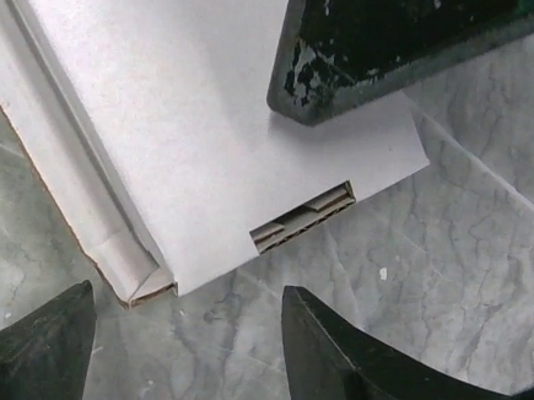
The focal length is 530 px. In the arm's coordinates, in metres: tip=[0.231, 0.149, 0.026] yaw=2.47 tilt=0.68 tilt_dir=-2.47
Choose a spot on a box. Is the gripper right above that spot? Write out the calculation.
Box: at (120, 31)
Spot straight below the gripper: (179, 279)
Offset right in the picture: about -0.016 m
Offset up in the picture: about 0.069 m
Picture right, in the arm's axes = (cos(yaw), sin(yaw)) = (cos(2.47), sin(2.47)) = (-0.783, 0.622)
Picture up, in the arm's axes = (-sin(yaw), cos(yaw)) = (-0.622, -0.783)
Move = offset right * picture right + offset up * picture up = -0.016 * (-0.783, 0.622) + 0.069 * (-0.622, -0.783) = (-0.030, -0.064) m
Goal = tip + move = (0.231, 0.149) + (-0.030, -0.064) = (0.201, 0.085) m
Length of the move = sqrt((-0.030)^2 + (-0.064)^2) = 0.071 m
Lined up (within 0.02 m)? 0.071 >= 0.02, so no
